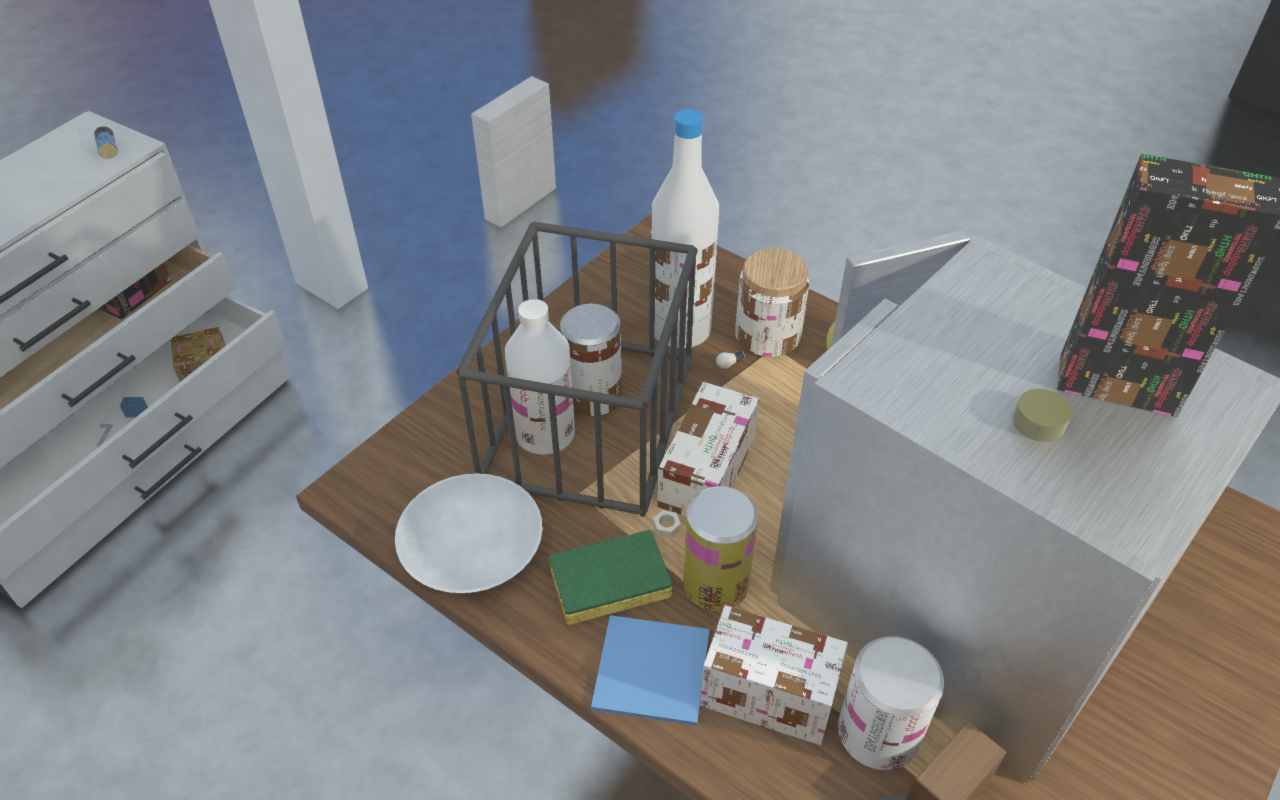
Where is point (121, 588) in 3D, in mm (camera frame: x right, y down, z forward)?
(-959, 349, 1986)

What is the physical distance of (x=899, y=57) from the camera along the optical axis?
329.4cm

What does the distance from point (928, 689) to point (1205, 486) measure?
10.62 inches

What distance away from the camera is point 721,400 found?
1164mm

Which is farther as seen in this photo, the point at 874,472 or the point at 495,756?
the point at 495,756

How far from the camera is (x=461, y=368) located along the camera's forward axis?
3.433ft

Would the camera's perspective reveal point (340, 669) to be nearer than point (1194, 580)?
No

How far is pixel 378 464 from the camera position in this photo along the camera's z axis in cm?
119.5

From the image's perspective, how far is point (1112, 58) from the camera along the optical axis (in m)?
3.290

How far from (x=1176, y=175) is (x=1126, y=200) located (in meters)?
0.037

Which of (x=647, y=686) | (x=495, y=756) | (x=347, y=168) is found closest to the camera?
(x=647, y=686)

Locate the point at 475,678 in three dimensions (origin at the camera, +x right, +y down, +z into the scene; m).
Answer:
(-0.285, 0.483, 1.861)

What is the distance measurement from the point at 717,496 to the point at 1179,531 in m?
0.401

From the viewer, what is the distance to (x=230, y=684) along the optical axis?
1853mm

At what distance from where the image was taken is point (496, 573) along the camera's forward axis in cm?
108.8

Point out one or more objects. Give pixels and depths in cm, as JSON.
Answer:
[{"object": "can", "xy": [719, 547], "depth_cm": 98.0}]

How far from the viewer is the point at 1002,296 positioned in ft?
2.976

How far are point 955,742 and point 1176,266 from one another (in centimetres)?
43.0
